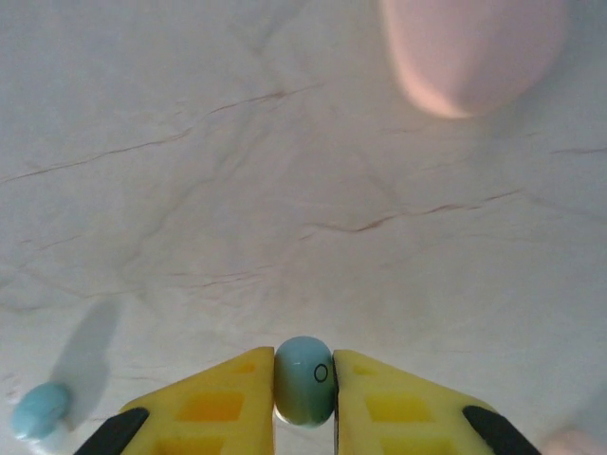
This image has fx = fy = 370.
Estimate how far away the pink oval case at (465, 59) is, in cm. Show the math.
Actual span ~ 4.8 cm
Edge pixels: (392, 59), (554, 59)
Span in the image = 554 - 392 = 162 px
Depth = focal length * actual span / span in the image = 370 * 4.8 / 162 = 11.0 cm
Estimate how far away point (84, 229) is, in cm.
14.1
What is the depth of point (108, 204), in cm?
13.8
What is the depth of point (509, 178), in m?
0.12
